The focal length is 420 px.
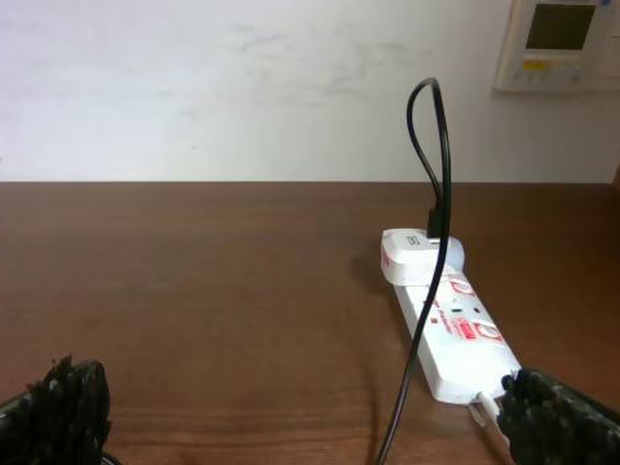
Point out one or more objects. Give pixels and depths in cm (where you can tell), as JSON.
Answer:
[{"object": "wall panel", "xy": [565, 41], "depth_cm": 54.8}, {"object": "cable", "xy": [425, 310]}, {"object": "socket", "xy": [454, 328], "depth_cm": 32.3}]

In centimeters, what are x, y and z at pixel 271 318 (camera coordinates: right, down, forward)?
(-3.3, 7.5, 36.6)

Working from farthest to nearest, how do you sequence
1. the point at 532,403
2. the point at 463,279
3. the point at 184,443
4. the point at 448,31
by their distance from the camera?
the point at 448,31
the point at 463,279
the point at 184,443
the point at 532,403

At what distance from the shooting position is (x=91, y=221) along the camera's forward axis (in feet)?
1.652

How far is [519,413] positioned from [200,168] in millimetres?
572

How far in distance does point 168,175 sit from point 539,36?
53.9 centimetres

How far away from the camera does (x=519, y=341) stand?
0.351m

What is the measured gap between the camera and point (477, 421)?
0.282m

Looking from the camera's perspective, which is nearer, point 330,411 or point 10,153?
point 330,411

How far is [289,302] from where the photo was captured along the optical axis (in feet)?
1.266

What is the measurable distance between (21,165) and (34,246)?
7.95 inches

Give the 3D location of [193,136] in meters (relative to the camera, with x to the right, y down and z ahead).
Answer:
(-0.163, -0.134, 0.584)

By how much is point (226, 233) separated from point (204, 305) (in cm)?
13.0

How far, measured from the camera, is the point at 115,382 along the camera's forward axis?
301 millimetres

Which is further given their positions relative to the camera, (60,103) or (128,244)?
(60,103)

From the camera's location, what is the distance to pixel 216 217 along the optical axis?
1.713 ft

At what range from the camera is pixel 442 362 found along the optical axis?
29.8 centimetres

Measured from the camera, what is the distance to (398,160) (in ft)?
2.060
